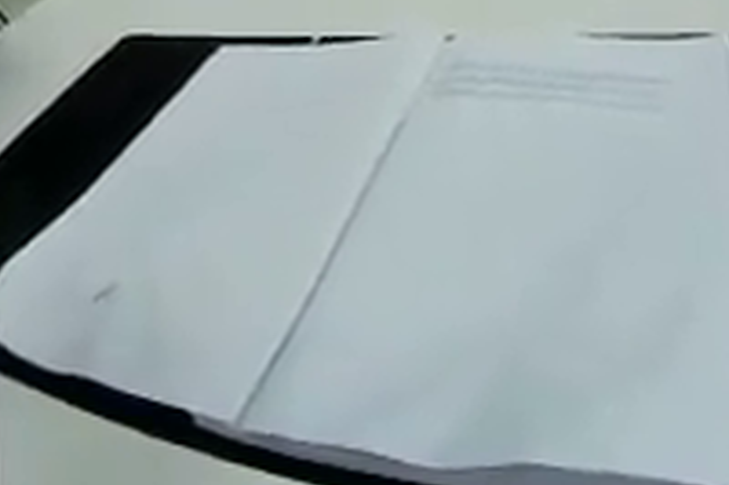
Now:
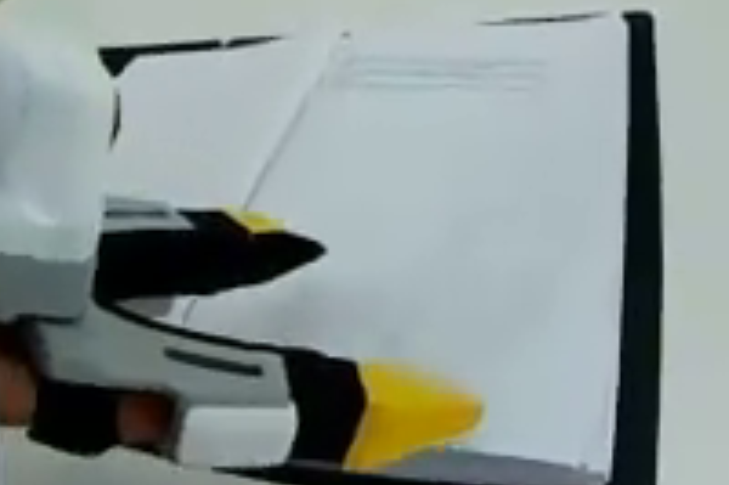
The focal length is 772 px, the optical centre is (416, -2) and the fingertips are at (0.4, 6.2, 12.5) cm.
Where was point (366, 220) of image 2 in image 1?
[480, 230]
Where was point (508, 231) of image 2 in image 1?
[627, 250]
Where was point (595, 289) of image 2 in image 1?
[721, 313]
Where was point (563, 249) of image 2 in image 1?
[685, 271]
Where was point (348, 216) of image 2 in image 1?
[461, 226]
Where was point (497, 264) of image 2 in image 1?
[619, 283]
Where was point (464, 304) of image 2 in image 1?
[588, 322]
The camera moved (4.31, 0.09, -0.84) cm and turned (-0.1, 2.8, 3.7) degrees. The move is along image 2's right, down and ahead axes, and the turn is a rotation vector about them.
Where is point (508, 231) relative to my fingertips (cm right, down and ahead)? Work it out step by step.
Same point in image 1: (627, 250)
Lens distortion: too large to triangulate
Estimated depth ≈ 32.4 cm
Right of the camera ≈ 4.0 cm
Down from the camera ≈ 10.1 cm
From the fingertips = (right, down, depth) - fingertips = (4.0, 10.1, 32.4) - (0.4, 6.2, 12.5) = (3.6, 3.9, 19.9) cm
Would the fingertips close on that exact spot? no
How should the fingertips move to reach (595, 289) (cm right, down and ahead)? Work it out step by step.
Same point in image 1: (721, 313)
Lens distortion: too large to triangulate
Estimated depth ≈ 28.2 cm
Right of the camera ≈ 7.0 cm
Down from the camera ≈ 11.4 cm
From the fingertips = (right, down, depth) - fingertips = (7.0, 11.4, 28.2) - (0.4, 6.2, 12.5) = (6.6, 5.2, 15.7) cm
Would the fingertips close on that exact spot? no
